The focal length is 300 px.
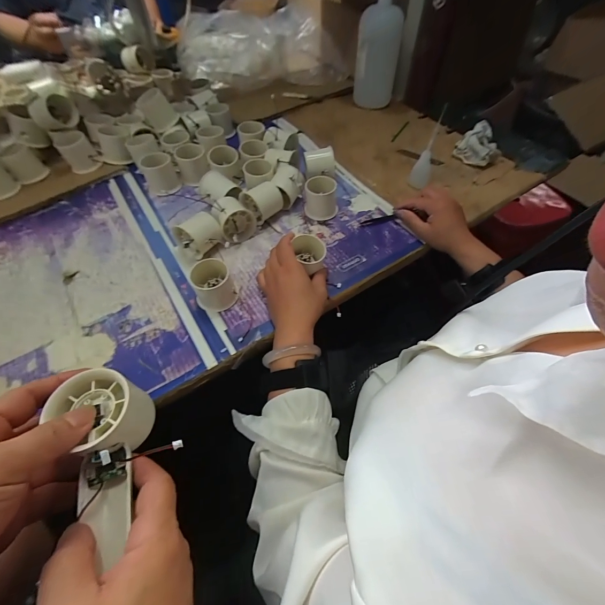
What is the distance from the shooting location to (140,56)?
0.736 metres

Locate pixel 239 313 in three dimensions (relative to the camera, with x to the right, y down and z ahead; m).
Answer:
(-0.085, 0.015, 0.412)

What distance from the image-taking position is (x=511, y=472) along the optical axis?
0.446 feet

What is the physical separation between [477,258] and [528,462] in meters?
0.376

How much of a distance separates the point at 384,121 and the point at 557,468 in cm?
77.3

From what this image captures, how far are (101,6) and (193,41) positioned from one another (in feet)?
1.228

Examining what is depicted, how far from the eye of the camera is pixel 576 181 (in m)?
1.138

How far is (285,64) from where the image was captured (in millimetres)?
857

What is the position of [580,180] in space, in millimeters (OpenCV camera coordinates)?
(1084, -477, 1138)

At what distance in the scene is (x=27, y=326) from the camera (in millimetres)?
406

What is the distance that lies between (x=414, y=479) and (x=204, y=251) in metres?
0.401

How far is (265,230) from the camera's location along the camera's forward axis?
504 millimetres

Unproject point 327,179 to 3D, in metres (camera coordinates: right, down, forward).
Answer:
(0.042, -0.203, 0.496)

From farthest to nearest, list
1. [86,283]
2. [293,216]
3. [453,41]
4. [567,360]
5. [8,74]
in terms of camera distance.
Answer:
[8,74]
[453,41]
[293,216]
[86,283]
[567,360]

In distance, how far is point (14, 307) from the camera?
0.424 meters

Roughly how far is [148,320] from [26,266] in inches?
9.19

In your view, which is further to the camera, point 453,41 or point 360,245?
point 453,41

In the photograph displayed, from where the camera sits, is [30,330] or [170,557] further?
[30,330]

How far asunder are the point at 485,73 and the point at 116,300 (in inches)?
44.44

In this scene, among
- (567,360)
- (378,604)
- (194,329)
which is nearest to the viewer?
(378,604)

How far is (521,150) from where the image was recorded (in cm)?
63.6

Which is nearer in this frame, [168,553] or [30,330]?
[168,553]

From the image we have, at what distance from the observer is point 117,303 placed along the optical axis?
0.424 m
